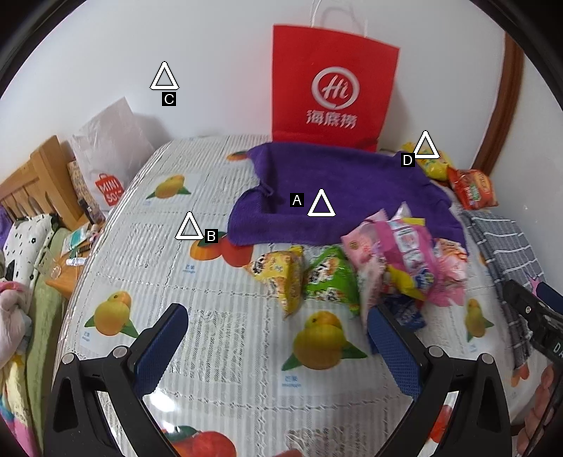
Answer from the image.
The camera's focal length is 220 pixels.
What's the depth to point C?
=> 13.6 inches
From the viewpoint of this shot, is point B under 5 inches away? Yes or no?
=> No
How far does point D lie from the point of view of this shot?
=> 18.6 inches
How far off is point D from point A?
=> 17.7 inches
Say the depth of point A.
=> 12.8 inches
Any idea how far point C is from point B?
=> 16.2 inches
